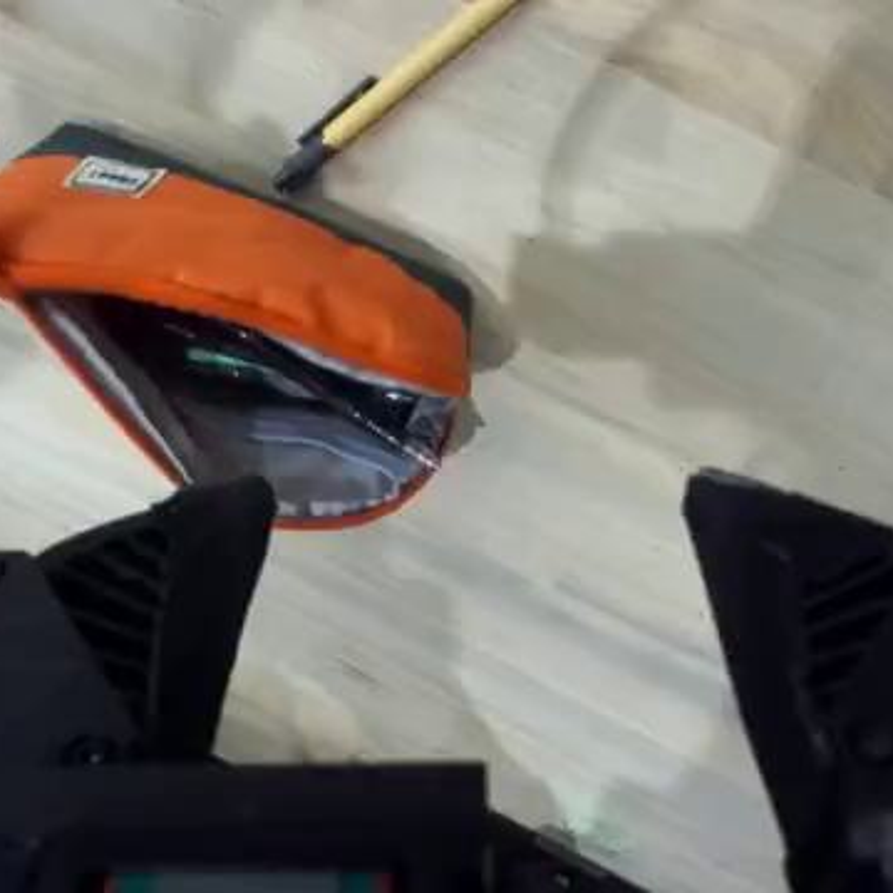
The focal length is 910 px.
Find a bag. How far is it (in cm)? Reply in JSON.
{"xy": [226, 259], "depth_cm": 33.2}
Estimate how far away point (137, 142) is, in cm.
41.0
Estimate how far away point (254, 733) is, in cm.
54.1
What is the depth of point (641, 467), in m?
0.41
